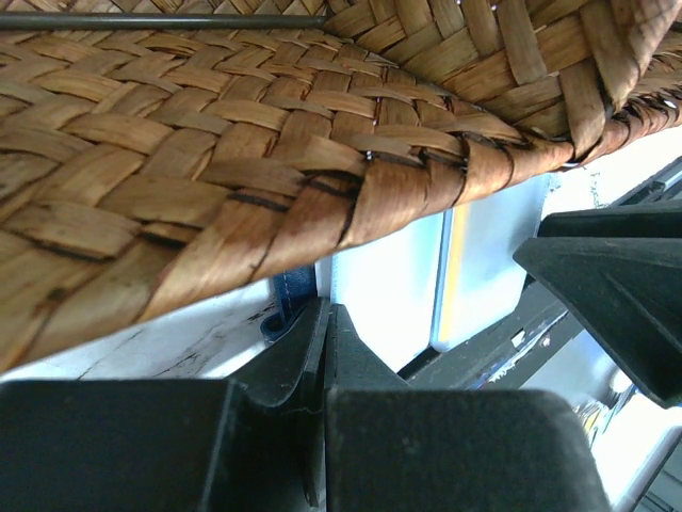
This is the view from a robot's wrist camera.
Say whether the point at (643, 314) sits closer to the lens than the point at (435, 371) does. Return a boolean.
True
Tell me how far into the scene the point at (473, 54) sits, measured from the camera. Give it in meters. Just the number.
0.078
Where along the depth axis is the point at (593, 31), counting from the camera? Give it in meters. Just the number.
0.062
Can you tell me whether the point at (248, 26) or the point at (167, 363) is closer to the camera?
point at (248, 26)
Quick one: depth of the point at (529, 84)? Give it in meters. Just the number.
0.071
